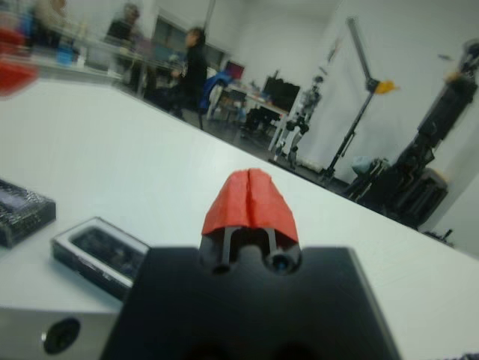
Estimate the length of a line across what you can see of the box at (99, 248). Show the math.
Real span ≈ 5.3 cm
Edges: (83, 276), (114, 226)
Span in pixels = sqrt((114 - 83)^2 + (276 - 226)^2) = 59 px
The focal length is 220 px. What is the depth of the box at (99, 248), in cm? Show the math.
Depth = focal length * real span / span in pixels = 220 * 5.3 / 59 = 19.8 cm
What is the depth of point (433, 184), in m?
2.50
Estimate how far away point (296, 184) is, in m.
0.61
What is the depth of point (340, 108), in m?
3.02
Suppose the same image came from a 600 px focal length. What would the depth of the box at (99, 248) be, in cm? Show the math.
Depth = focal length * real span / span in pixels = 600 * 5.3 / 59 = 53.9 cm
